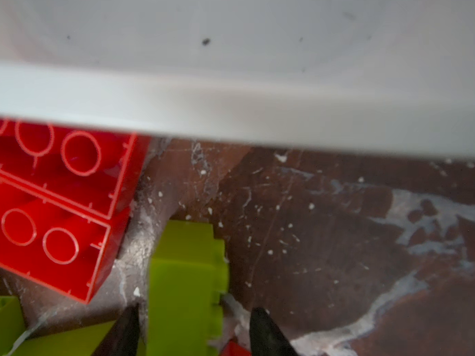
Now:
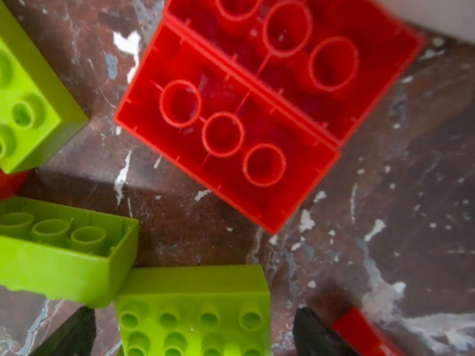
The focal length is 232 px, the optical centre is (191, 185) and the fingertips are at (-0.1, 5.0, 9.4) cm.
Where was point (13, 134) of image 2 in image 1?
out of view
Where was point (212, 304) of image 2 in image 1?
out of view
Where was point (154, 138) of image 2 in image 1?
out of view
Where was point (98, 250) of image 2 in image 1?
out of view
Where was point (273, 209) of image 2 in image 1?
[83, 281]
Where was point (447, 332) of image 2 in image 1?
[325, 349]
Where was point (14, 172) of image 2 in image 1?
out of view
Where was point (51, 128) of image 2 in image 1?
out of view
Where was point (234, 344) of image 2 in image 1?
out of view
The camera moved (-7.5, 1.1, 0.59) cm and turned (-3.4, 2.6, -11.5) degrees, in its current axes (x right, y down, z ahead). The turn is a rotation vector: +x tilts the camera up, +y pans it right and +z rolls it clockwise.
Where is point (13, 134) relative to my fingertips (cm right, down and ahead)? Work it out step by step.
Match in image 1: out of view, so can't triangulate
Depth by eye ≈ 8.3 cm
Right of the camera = (x - centre x) · depth / focal length = (13 - 191) · 8.3 / 232 = -6.4 cm
Down from the camera = (y - centre y) · depth / focal length = (134 - 185) · 8.3 / 232 = -1.8 cm
Offset = (right, down, depth) - fingertips = (-6.4, -1.8, 8.3) - (-0.1, 5.0, 9.4) = (-6.3, -6.8, -1.1) cm
Between the fingers? no
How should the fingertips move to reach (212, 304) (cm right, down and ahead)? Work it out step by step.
Match in image 1: out of view, so can't triangulate
Depth by eye ≈ 9.1 cm
Right of the camera ≈ 0.8 cm
Down from the camera ≈ 4.4 cm
Offset = (right, down, depth) - fingertips = (0.8, 4.4, 9.1) - (-0.1, 5.0, 9.4) = (0.9, -0.6, -0.3) cm
Between the fingers? yes
